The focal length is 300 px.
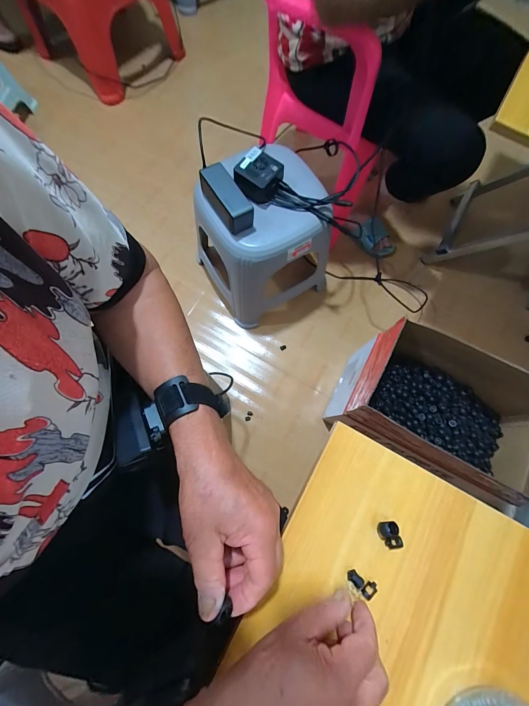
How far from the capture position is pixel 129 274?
264mm

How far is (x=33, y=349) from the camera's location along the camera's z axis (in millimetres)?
176

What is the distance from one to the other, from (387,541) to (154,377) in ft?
0.88

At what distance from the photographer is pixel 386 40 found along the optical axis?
1.860 feet

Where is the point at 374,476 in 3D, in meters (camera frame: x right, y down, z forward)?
(0.112, 0.125, 0.301)

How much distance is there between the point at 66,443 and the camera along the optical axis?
0.735ft

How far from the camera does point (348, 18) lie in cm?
48.7

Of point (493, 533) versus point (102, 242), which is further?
point (493, 533)

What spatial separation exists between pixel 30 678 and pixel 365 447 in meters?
0.61

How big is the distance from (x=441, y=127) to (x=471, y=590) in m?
0.85

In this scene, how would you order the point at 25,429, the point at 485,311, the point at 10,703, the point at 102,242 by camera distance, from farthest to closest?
the point at 485,311 → the point at 10,703 → the point at 102,242 → the point at 25,429

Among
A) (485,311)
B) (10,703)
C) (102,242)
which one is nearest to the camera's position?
(102,242)

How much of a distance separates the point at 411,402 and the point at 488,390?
0.16m

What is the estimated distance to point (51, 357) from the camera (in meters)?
0.19

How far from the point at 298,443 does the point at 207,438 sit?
580 millimetres

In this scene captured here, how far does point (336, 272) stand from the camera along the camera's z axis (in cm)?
88.9

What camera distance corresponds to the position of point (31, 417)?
0.598ft

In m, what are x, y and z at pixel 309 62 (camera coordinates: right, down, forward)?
(0.087, -0.566, 0.577)

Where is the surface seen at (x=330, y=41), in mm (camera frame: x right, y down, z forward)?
(118, -555, 527)

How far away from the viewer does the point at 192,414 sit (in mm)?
249

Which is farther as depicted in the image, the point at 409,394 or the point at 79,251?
the point at 409,394

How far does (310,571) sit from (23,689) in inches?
19.82
